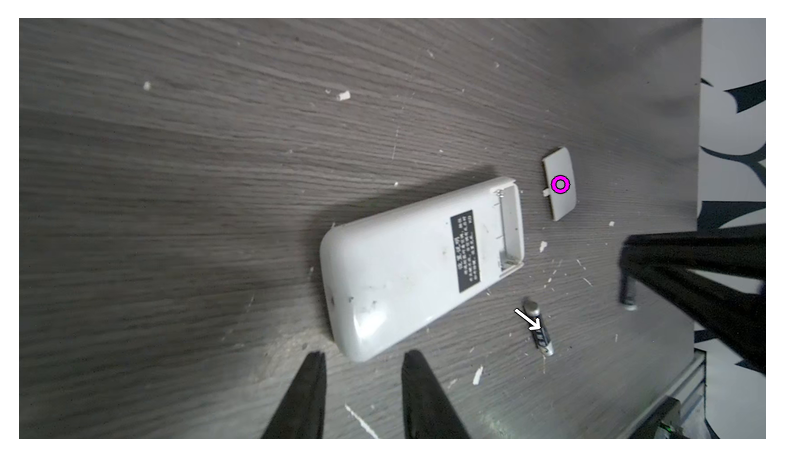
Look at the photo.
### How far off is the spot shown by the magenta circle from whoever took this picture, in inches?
It's 9.2 inches away.

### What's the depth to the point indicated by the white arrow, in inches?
Maybe 8.5 inches.

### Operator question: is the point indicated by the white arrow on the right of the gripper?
yes

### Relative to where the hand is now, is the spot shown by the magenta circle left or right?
The answer is right.

